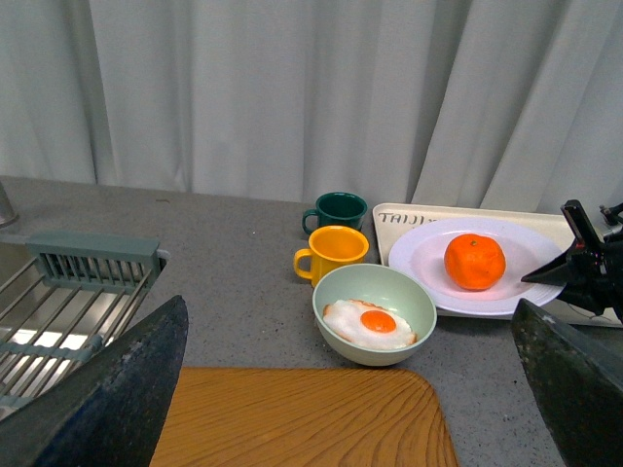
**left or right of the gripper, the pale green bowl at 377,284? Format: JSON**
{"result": "right"}

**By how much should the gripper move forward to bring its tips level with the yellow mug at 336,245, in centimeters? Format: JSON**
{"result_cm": 37.0}

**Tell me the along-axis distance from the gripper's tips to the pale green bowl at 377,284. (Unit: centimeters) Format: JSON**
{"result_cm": 30.3}

